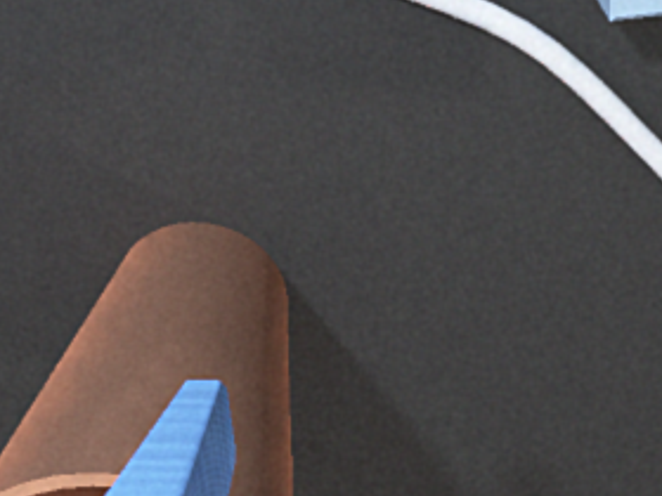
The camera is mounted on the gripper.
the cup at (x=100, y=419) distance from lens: 19 centimetres
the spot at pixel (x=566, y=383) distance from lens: 30 centimetres
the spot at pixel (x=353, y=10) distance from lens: 24 centimetres
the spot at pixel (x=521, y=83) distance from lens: 25 centimetres
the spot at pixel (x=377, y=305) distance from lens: 28 centimetres
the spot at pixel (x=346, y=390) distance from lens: 30 centimetres
